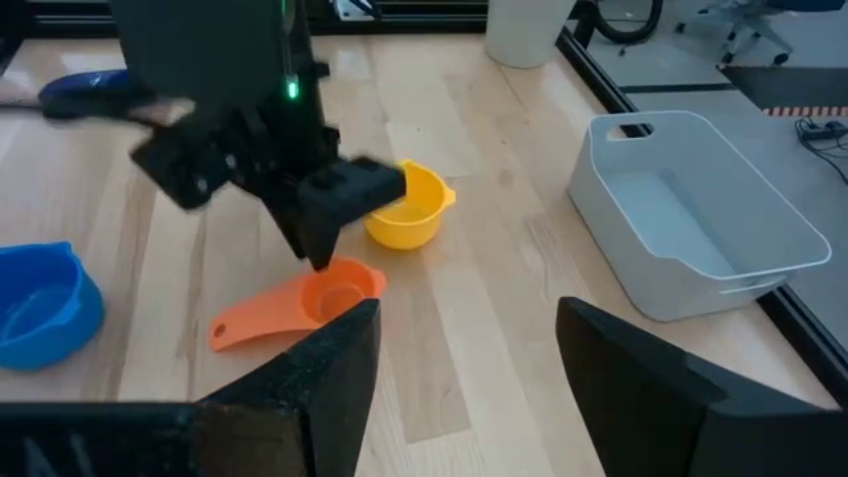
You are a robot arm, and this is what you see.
**Which way is the bright blue cup @ (48, 269) from the fingertips, left or right, and how far?**
11.4 inches left

**left/right distance from the fingertips to the yellow cup @ (402, 225)**
1.2 inches left

**how much further does the gripper need to advance to be level with the bright blue cup @ (48, 269)**
approximately 7.5 inches

